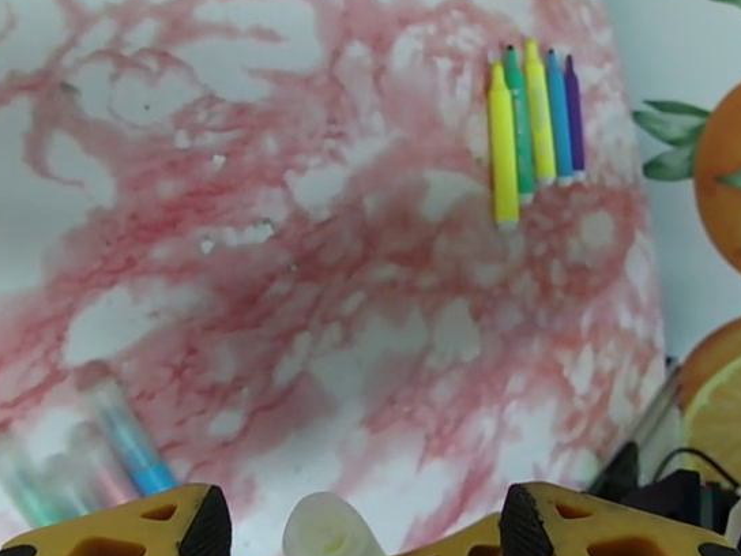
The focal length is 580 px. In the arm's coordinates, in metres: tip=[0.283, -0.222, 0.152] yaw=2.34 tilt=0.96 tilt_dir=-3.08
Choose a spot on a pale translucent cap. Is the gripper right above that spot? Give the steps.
Pale translucent cap: pixel (331, 544)
Where the gripper would land: (106, 410)
Gap right in the image ≈ 0.001 m
Gap up in the image ≈ -0.011 m
Image right, in the arm's axes = (cos(yaw), sin(yaw)) = (cos(2.34), sin(2.34)) = (-0.696, 0.718)
Image up, in the arm's axes = (-sin(yaw), cos(yaw)) = (-0.718, -0.696)
Move = gap right · image right + gap up · image up = 0.001 · (-0.696, 0.718) + (-0.011) · (-0.718, -0.696) = (0.007, 0.008) m
Goal = tip + move = (0.283, -0.222) + (0.007, 0.008) = (0.290, -0.214) m
Distance to move = √(0.007² + 0.008²) = 0.011 m
Lined up (within 0.02 m)? 0.011 < 0.02, so yes
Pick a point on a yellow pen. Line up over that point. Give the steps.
Yellow pen: pixel (535, 70)
Where the gripper would land: (106, 410)
Gap right in the image ≈ 0.305 m
Gap up in the image ≈ 0.237 m
Image right, in the arm's axes = (cos(yaw), sin(yaw)) = (cos(2.34), sin(2.34)) = (-0.696, 0.718)
Image up, in the arm's axes = (-sin(yaw), cos(yaw)) = (-0.718, -0.696)
Move = gap right · image right + gap up · image up = 0.305 · (-0.696, 0.718) + 0.237 · (-0.718, -0.696) = (-0.382, 0.054) m
Goal = tip + move = (0.283, -0.222) + (-0.382, 0.054) = (-0.099, -0.168) m
Distance to move = √((-0.382)² + 0.054²) = 0.386 m
Lined up already (within 0.02 m)? 0.386 ≥ 0.02, so no
